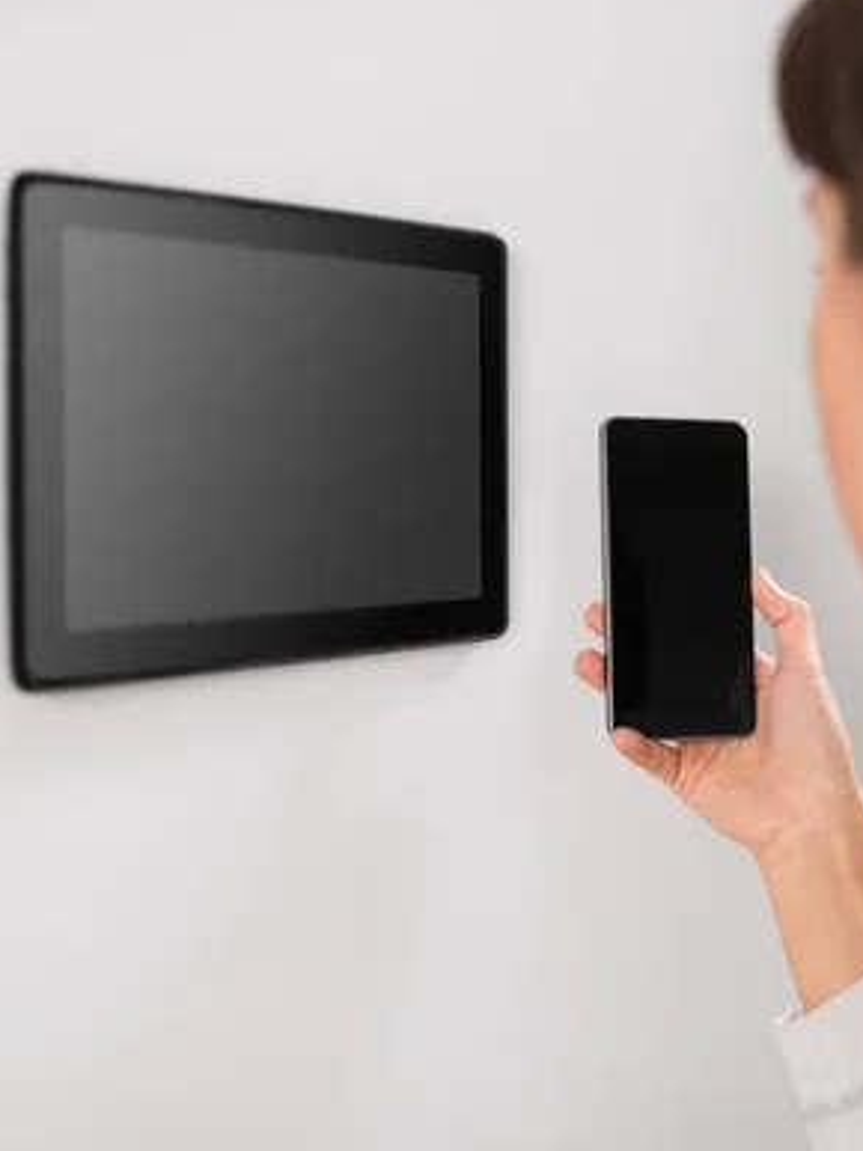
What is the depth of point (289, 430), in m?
0.782
